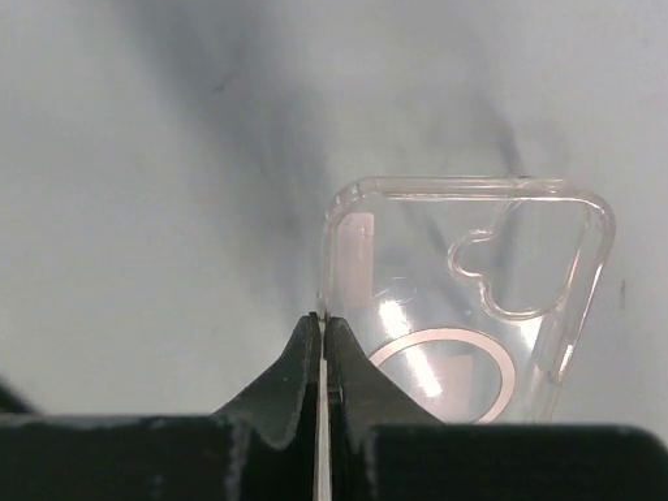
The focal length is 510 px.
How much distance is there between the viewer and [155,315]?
18.3 cm

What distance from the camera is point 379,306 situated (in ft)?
0.586

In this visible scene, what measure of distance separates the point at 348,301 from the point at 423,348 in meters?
0.034

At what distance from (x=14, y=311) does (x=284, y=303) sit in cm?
9.8

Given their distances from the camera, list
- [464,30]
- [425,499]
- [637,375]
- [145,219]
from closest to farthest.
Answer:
[425,499] < [464,30] < [145,219] < [637,375]

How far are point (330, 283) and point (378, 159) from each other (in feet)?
0.147

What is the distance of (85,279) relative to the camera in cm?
17.7

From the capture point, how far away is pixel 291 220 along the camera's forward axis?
0.170m

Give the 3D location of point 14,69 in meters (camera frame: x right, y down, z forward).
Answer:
(-0.094, -0.053, 0.150)

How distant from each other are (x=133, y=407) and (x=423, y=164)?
146 mm

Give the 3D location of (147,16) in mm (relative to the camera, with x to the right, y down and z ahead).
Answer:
(-53, -66, 145)

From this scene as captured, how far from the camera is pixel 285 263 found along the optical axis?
17.6cm

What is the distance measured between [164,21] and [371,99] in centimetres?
6.3

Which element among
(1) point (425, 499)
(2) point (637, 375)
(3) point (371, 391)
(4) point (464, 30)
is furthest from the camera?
(2) point (637, 375)

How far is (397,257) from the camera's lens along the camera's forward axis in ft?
0.569

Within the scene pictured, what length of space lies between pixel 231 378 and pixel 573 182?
14.1 centimetres

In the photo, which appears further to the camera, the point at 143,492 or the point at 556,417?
the point at 556,417

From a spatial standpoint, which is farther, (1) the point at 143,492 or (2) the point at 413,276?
(2) the point at 413,276

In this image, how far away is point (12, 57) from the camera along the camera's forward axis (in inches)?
5.84

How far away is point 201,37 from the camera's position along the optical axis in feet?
0.484

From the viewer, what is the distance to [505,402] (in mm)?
197

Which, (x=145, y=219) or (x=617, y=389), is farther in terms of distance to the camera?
(x=617, y=389)

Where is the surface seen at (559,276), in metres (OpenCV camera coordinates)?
(0.079, 0.009, 0.179)
